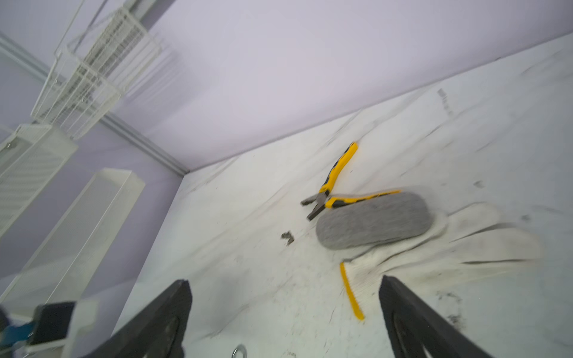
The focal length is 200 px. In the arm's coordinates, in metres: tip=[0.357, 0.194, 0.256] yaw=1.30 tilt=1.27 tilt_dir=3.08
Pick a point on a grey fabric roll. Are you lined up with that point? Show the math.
Grey fabric roll: pixel (386, 219)
Spot straight below the gripper: (389, 336)
Error right in the picture ≈ 0.045 m
Error up in the picture ≈ 0.115 m
Picture right, in the arm's axes = (cos(yaw), sin(yaw)) = (cos(1.30), sin(1.30)) = (0.267, 0.964)
Picture up, in the arm's axes = (-sin(yaw), cos(yaw)) = (-0.964, 0.267)
Move = error right × picture right + error up × picture up = 0.045 × (0.267, 0.964) + 0.115 × (-0.964, 0.267) = (-0.099, 0.074) m
Goal = tip + move = (0.357, 0.194) + (-0.099, 0.074) = (0.258, 0.268) m
Distance to move = √((-0.099)² + 0.074²) = 0.124 m
Lined up (within 0.02 m)? 0.124 ≥ 0.02, so no
